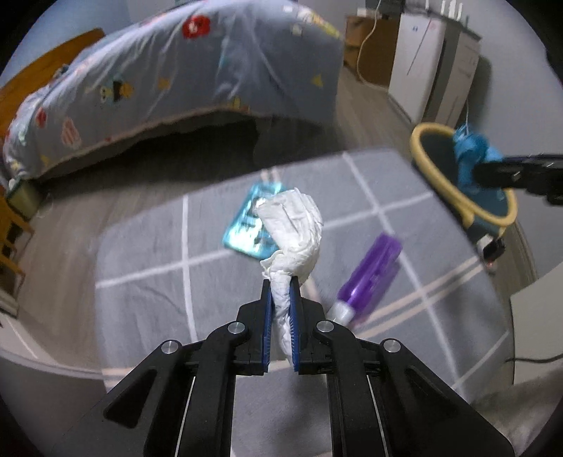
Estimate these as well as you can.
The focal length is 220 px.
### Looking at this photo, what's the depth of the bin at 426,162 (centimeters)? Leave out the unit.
26.0

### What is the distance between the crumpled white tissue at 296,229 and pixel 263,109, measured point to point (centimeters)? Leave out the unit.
42.7

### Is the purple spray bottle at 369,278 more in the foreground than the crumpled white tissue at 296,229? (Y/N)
N

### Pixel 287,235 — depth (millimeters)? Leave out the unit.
131

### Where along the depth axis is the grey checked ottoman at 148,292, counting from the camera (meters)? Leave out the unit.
0.212

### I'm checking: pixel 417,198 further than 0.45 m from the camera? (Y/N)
N

